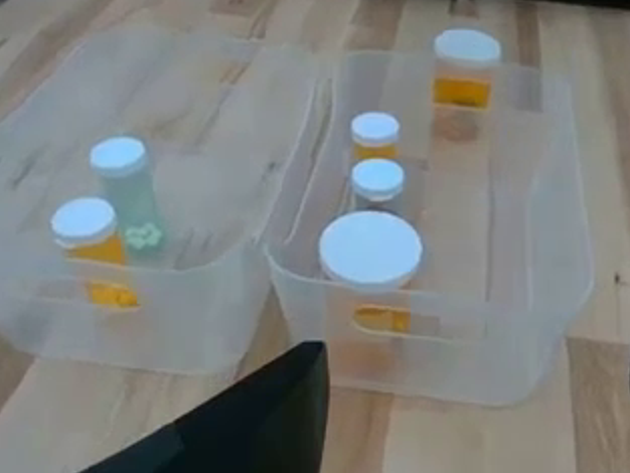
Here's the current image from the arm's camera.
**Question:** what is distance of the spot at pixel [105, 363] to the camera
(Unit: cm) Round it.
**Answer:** Approx. 33 centimetres

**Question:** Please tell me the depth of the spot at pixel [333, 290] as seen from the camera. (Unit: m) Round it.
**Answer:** Approx. 0.27 metres

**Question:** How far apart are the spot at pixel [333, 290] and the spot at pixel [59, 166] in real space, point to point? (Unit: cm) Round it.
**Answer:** Approx. 26 centimetres

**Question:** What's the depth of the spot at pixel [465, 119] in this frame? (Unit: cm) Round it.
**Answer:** Approx. 45 centimetres

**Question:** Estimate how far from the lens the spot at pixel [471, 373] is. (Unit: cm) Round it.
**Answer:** Approx. 29 centimetres

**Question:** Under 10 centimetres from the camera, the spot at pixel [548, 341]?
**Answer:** No

